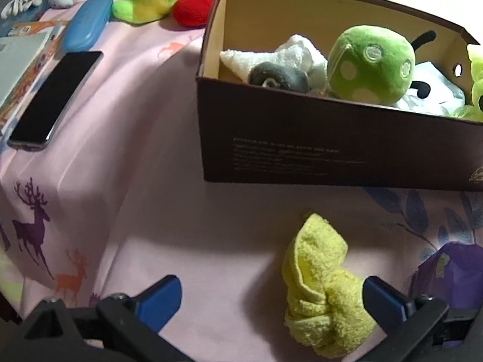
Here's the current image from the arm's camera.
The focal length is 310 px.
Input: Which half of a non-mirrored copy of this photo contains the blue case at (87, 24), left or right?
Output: Left.
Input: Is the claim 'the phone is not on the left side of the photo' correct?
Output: No.
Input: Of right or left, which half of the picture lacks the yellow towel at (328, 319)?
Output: Left.
